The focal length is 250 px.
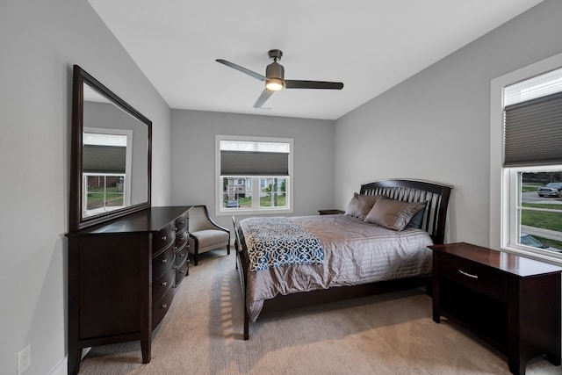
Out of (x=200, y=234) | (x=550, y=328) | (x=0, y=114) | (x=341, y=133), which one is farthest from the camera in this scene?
(x=341, y=133)

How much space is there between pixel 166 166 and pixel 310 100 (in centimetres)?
281

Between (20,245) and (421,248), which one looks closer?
(20,245)

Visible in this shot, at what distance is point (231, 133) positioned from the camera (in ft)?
16.5

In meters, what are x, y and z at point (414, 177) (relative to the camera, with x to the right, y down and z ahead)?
(1.83, -0.13, 3.37)

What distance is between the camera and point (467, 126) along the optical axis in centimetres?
264

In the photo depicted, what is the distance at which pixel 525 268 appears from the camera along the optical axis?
70.9 inches

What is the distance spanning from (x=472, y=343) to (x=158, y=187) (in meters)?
4.22

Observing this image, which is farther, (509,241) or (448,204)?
(448,204)

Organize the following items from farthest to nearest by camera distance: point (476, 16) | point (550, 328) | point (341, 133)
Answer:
point (341, 133) → point (476, 16) → point (550, 328)

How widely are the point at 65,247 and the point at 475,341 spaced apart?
3257mm

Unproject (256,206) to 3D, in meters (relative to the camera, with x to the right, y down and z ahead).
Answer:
(-0.52, 0.42, 5.32)

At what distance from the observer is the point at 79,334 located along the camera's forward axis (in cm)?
172

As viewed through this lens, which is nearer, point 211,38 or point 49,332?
point 49,332

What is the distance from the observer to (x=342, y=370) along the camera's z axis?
1.76m

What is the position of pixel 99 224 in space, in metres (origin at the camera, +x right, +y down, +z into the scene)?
(-1.46, 0.30, 1.98)

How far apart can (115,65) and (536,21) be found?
375 cm

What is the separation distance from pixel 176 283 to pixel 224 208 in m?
2.47

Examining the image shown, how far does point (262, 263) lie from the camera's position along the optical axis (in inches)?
85.2

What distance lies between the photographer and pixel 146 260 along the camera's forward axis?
182 cm

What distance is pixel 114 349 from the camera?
198cm

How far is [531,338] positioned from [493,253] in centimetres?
64

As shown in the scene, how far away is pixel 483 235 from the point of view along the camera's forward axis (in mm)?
2479
